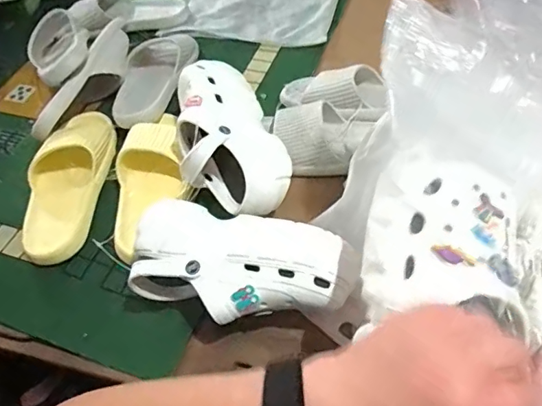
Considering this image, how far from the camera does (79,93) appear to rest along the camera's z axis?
75.3 centimetres

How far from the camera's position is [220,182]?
2.233 feet

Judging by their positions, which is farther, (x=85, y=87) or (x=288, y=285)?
(x=85, y=87)

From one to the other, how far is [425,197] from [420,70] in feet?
0.42

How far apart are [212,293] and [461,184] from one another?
265mm

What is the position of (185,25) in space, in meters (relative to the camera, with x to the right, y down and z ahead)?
(-0.156, -0.326, 0.927)

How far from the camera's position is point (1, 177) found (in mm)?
772

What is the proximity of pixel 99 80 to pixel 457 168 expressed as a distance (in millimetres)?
563

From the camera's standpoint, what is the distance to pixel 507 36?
2.448 ft

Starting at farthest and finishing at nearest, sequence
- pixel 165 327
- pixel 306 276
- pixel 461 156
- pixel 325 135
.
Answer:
pixel 325 135
pixel 165 327
pixel 306 276
pixel 461 156

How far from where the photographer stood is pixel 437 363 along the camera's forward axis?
0.933 feet

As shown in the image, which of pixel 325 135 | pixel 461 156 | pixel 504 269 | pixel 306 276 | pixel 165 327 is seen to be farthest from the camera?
pixel 325 135

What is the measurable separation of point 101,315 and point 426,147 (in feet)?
1.39

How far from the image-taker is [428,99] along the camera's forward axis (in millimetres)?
469

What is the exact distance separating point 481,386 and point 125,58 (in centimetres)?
72.6

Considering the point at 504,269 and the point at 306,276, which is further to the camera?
the point at 306,276

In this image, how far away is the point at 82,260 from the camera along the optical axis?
64.1 cm

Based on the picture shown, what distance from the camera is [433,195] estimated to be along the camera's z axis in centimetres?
43.0

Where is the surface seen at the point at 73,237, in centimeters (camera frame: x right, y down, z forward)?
(-25.0, 4.4, 63.8)

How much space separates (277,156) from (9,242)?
37.1 cm

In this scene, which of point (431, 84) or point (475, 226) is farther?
point (431, 84)

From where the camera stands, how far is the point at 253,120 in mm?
664

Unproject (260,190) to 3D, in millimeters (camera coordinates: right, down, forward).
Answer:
(-13, -15, 611)
